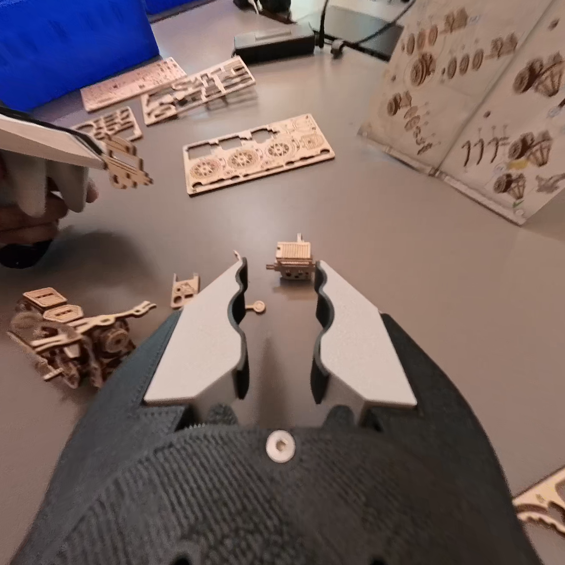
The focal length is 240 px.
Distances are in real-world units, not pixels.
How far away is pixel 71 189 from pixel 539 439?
345 millimetres

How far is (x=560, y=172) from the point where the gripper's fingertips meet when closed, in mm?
213

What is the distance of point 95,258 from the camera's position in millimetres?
226

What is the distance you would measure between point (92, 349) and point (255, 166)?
225 millimetres

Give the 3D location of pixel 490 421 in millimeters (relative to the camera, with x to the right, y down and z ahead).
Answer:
(120, 80, 137)

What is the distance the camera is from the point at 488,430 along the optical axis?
0.135m

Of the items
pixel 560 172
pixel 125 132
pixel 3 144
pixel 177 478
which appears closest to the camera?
pixel 177 478

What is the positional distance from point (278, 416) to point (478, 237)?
20.9 centimetres

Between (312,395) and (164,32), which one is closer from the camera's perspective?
(312,395)

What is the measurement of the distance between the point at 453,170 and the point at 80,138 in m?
0.296

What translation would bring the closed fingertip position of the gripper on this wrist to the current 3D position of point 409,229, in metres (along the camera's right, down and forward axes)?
(0.111, -0.032, 0.054)

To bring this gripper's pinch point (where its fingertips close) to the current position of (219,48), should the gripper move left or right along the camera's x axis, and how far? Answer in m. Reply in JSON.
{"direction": "left", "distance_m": 0.116}

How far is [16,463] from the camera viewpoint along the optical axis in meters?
0.151

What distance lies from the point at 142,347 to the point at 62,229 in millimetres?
266

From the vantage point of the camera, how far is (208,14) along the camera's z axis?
53.0 cm

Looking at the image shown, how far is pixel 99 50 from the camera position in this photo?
1.287 feet

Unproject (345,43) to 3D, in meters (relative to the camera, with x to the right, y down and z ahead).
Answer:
(0.099, -0.372, 0.370)

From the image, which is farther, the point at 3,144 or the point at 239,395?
the point at 3,144

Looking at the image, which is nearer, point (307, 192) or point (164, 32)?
point (307, 192)

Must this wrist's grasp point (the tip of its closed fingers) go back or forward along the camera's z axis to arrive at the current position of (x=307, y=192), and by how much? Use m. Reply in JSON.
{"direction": "forward", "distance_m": 0.088}

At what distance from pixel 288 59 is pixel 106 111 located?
11.75 inches

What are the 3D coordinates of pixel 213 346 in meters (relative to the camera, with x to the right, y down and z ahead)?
(-0.023, 0.021, 0.077)

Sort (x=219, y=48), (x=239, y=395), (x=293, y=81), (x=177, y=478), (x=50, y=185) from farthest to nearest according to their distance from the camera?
(x=219, y=48) → (x=293, y=81) → (x=50, y=185) → (x=239, y=395) → (x=177, y=478)

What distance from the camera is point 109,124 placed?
34.0cm

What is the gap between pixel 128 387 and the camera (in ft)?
0.214

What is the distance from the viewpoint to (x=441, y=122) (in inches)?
8.28

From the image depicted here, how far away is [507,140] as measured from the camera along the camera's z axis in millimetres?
188
